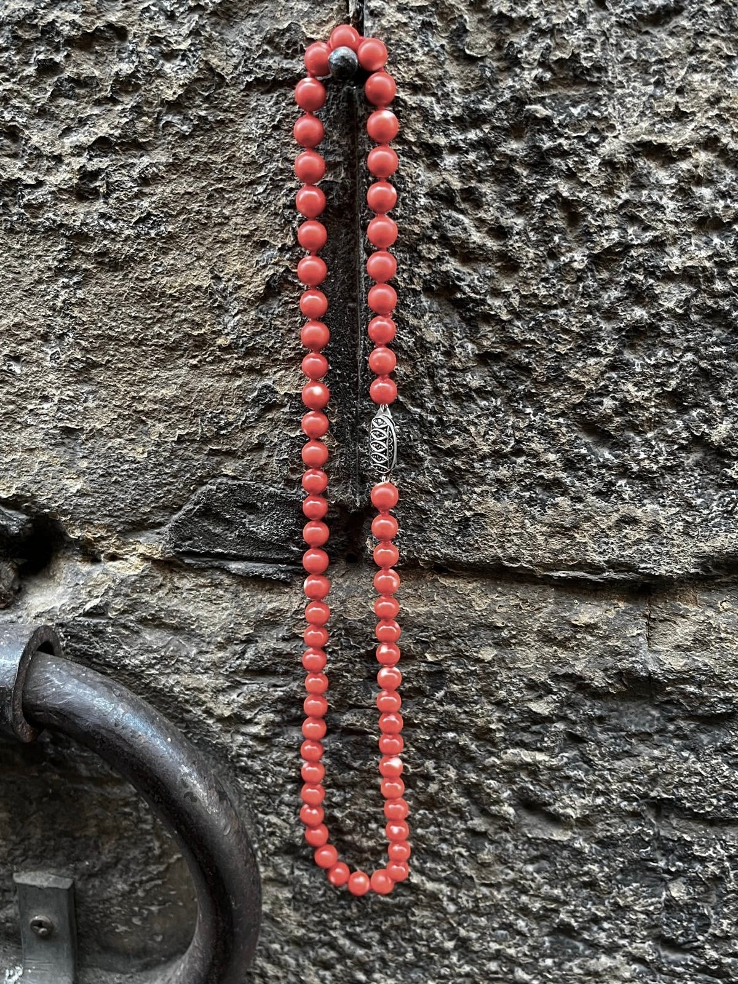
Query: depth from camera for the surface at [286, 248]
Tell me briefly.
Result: Maybe 25.5cm.
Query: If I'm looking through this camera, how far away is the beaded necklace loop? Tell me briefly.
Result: It's 24.7cm away.
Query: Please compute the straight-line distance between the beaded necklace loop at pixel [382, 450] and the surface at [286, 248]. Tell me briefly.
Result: Estimated: 6.5cm.
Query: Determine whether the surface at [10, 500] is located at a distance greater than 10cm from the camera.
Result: yes
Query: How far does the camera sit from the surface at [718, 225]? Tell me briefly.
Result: The surface at [718, 225] sits about 23.7cm away.
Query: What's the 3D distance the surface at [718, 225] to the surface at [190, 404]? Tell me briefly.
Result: Looks like 15.8cm.
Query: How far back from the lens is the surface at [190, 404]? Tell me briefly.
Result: I'd say 26.6cm.
